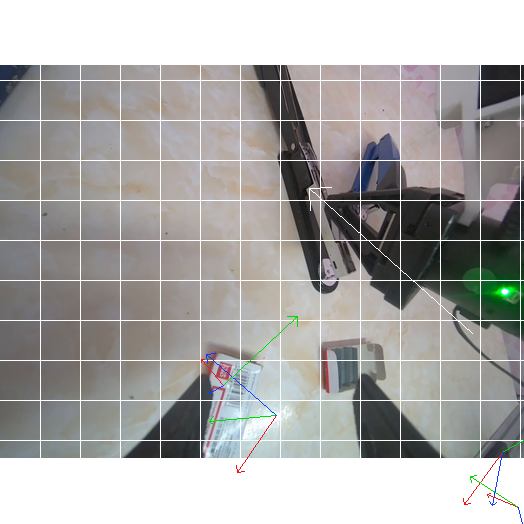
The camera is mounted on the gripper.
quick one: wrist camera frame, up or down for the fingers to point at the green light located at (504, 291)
up
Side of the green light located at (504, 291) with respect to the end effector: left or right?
right
